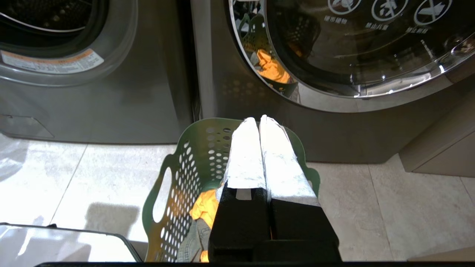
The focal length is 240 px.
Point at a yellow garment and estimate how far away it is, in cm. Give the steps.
Pixel: (272, 71)
Edge pixels: (264, 76), (277, 60)
Size in pixels = √((277 − 264)² + (76 − 60)²) = 21 px
Actual size ≈ 4.3 cm
Depth = focal length × actual size ÷ size in pixels = 240 × 4.3 ÷ 21 = 49.1 cm
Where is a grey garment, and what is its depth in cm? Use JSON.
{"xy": [193, 245], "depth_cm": 56.3}
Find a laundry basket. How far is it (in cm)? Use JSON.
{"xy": [197, 163], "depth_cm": 62.7}
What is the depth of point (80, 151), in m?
0.820
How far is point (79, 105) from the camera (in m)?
0.663
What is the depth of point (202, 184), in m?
0.732
